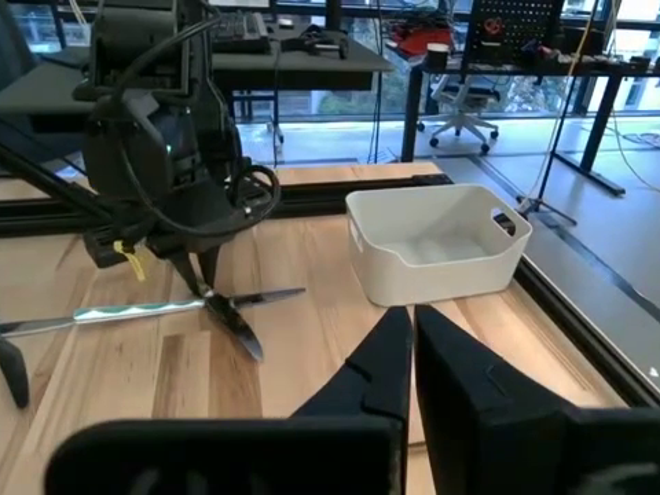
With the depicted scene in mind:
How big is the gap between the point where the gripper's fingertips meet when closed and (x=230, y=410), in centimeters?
31.5

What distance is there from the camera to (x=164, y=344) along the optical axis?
1.457 feet

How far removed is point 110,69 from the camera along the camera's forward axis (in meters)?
0.375

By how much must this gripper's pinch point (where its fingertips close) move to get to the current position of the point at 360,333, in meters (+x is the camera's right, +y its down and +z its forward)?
(0.013, 0.070, 0.353)

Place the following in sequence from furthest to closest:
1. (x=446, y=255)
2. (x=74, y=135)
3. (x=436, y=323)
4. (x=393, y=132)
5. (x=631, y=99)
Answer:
(x=631, y=99) > (x=393, y=132) > (x=74, y=135) > (x=446, y=255) > (x=436, y=323)

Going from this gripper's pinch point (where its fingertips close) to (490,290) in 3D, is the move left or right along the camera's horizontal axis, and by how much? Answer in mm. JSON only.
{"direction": "right", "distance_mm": 167}

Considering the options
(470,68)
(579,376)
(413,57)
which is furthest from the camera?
(413,57)

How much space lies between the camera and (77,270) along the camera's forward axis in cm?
54.4

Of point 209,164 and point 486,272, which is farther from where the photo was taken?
point 209,164

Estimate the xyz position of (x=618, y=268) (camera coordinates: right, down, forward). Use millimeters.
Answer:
(1449, 107, 2109)

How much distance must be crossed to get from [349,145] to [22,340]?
301.9 cm

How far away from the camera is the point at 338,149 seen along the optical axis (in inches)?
127.94

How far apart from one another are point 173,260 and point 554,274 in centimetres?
203.4

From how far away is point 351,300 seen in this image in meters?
0.504

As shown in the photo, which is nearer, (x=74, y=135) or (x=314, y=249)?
(x=314, y=249)

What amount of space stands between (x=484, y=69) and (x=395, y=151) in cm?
103.4

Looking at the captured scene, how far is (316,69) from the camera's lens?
93.5 centimetres

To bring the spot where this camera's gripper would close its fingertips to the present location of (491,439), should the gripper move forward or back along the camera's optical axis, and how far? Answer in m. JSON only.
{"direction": "back", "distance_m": 0.054}

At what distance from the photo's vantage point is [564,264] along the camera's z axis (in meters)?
2.139

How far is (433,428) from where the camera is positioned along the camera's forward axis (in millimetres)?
81

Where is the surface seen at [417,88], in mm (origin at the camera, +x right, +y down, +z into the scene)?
(505, -911, 2520)

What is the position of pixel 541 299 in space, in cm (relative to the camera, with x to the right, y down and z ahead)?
(24.5, 6.0, 49.5)

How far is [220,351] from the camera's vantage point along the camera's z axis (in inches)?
17.22

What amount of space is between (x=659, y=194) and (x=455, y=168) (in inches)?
55.32

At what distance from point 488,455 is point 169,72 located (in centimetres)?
39.1

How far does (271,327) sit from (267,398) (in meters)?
0.088

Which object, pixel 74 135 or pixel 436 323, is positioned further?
pixel 74 135
